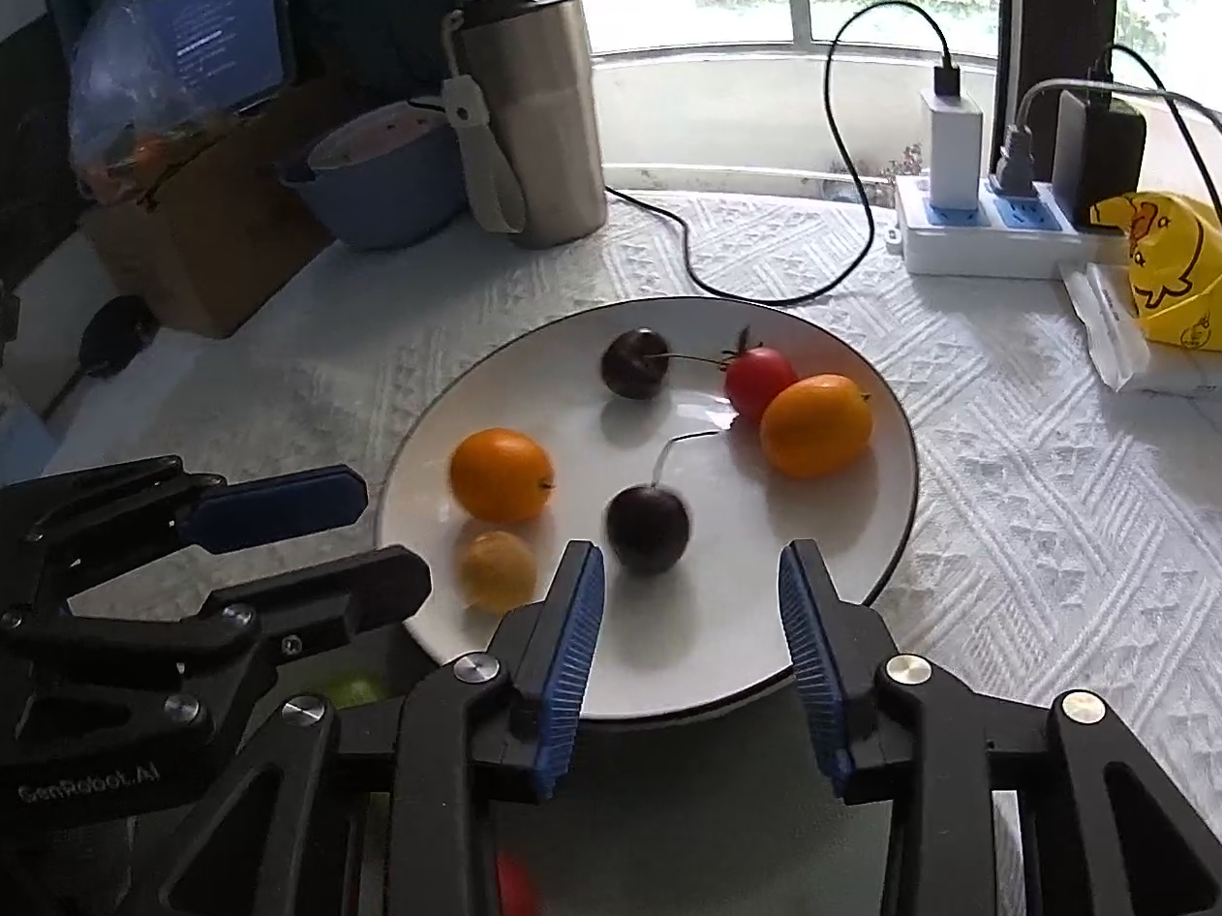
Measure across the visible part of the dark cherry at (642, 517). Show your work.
Actual size: about 2.6 cm
Edges: (624, 490), (674, 565)
Size in the image = sqrt((674 - 624)^2 + (565 - 490)^2) = 90 px
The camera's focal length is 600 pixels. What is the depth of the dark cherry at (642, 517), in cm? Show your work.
Distance from the camera = focal length * actual size / size in the image = 600 * 2.6 / 90 = 17.3 cm
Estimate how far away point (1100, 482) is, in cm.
18.1
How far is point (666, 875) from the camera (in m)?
0.117
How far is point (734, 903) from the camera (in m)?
0.109
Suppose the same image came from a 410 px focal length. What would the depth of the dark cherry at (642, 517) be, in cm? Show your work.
Distance from the camera = focal length * actual size / size in the image = 410 * 2.6 / 90 = 11.8 cm
